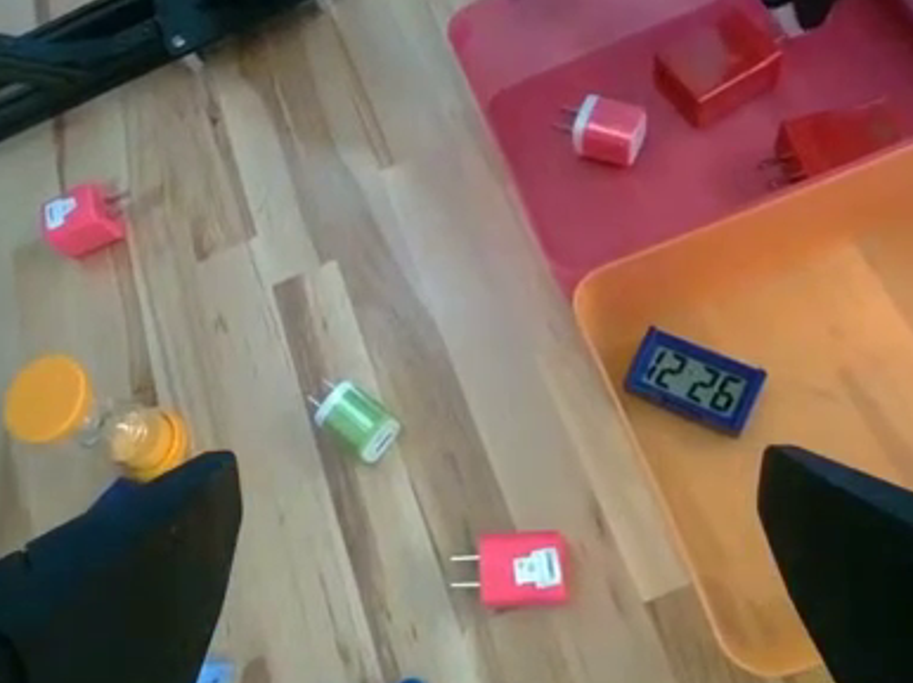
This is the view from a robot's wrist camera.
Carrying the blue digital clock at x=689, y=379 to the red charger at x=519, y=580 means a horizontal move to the left in the frame.
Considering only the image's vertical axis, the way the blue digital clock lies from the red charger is up.
